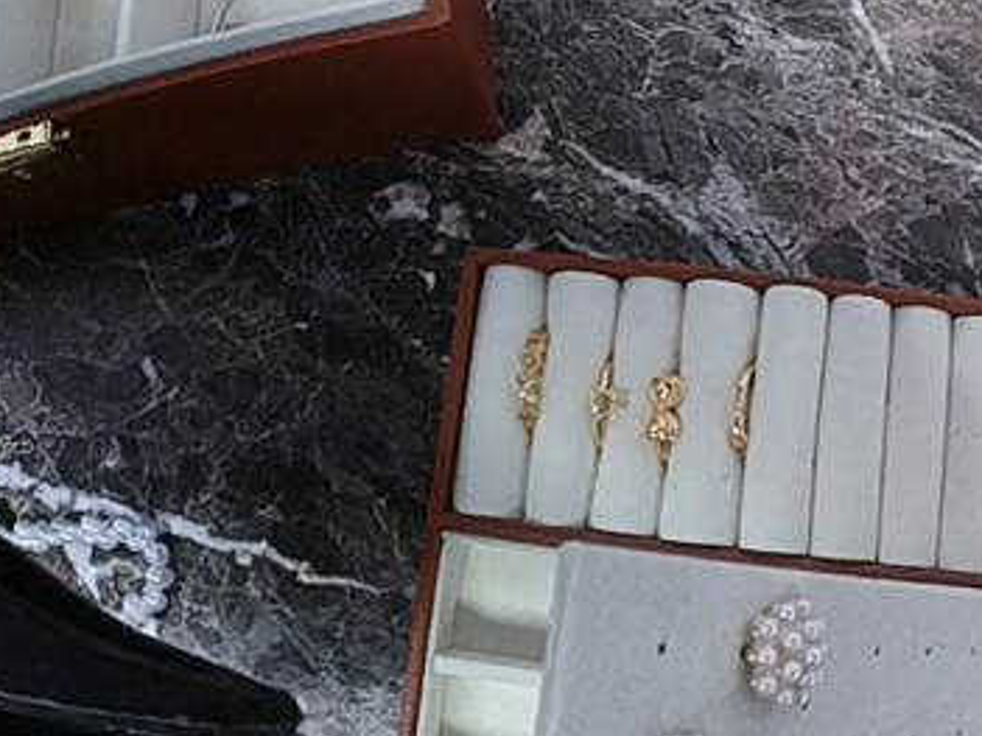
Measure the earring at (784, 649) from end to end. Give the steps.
True span ≈ 1.3 cm
Opposite edges: (772, 700), (797, 599)
Span in the image = √((797 − 772)² + (700 − 599)²) = 104 px
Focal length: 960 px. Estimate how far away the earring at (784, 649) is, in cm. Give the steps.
Depth = focal length × true span ÷ span in the image = 960 × 1.3 ÷ 104 = 12.0 cm
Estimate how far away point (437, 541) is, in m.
0.204
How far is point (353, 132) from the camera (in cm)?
23.1
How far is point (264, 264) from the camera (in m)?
0.248
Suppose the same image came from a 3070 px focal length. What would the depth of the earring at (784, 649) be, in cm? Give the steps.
Depth = focal length × true span ÷ span in the image = 3070 × 1.3 ÷ 104 = 38.4 cm
